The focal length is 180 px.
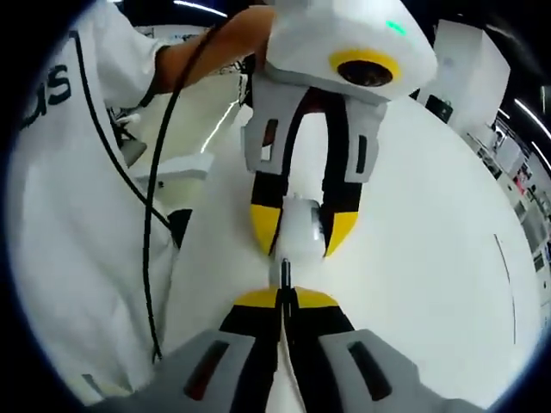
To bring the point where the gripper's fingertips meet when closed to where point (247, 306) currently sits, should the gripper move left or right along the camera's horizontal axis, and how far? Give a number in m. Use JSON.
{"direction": "left", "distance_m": 0.031}

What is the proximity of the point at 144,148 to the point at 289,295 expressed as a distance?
3.634 feet

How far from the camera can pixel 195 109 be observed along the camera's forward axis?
1.912m

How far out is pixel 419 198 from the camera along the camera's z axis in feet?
0.733

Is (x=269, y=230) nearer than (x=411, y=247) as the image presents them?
Yes

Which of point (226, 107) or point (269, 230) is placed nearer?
point (269, 230)

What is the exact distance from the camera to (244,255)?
149 millimetres

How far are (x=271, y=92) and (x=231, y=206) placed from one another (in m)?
0.120

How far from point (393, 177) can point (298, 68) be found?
0.786 ft

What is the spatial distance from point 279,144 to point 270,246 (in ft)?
0.250

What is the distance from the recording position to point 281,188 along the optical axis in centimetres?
12.0

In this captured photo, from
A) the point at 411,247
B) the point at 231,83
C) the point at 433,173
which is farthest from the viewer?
the point at 231,83

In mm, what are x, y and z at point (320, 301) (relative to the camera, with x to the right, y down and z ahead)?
(19, 50, 88)

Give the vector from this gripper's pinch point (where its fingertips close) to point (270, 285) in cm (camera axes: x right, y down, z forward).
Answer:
(-2.3, 0.5, 0.8)

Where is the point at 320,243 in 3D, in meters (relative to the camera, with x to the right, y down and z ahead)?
(0.027, 0.026, 0.137)

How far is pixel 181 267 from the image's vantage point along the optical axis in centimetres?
13.4

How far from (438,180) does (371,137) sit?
0.298 m

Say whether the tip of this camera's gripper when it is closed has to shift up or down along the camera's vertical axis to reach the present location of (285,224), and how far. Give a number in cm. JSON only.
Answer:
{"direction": "up", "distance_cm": 4.4}

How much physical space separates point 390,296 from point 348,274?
0.049m

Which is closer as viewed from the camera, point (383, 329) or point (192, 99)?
point (383, 329)

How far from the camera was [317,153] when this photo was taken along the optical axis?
0.830 ft

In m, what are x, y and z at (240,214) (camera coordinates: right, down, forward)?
(-0.044, 0.005, 0.175)

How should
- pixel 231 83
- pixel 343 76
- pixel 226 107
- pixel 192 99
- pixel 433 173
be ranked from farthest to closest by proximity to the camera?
pixel 231 83
pixel 192 99
pixel 226 107
pixel 433 173
pixel 343 76

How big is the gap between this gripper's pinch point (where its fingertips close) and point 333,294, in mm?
33

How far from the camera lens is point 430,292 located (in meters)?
0.134

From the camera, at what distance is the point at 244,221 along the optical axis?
0.171 m

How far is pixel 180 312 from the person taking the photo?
0.110 metres
